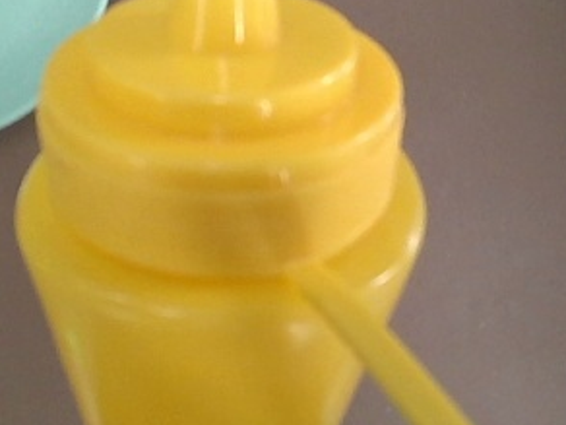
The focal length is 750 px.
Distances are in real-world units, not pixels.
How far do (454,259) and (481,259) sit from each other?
1.7cm

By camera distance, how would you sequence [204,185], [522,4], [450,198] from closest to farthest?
1. [204,185]
2. [522,4]
3. [450,198]

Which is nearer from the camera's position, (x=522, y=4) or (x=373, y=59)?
(x=373, y=59)

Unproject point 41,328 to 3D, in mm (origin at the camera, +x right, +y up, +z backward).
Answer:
(-137, -66, -426)

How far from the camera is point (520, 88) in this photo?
41.3 cm

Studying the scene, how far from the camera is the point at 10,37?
354 millimetres

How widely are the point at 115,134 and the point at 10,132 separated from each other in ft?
0.991

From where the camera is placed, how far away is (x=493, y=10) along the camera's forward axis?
15.49 inches

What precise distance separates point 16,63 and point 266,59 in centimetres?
27.8

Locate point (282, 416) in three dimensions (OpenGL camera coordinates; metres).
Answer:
(0.000, -0.030, -0.112)

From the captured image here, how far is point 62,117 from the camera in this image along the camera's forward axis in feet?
0.350

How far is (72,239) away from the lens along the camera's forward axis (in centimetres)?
11.0

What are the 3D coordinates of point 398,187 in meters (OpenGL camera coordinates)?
(0.042, 0.009, -0.277)

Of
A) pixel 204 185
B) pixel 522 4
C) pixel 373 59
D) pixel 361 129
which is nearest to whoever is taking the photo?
pixel 204 185

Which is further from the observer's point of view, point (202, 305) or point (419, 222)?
point (419, 222)

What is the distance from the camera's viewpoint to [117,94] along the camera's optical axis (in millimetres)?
107

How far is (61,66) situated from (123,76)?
0.014 meters

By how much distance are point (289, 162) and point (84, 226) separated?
31 millimetres

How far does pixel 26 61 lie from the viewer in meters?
0.356

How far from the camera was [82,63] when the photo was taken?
0.372ft

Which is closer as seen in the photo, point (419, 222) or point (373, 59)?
point (419, 222)

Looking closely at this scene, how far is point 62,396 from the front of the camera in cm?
44.4

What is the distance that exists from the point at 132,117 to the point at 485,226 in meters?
0.365
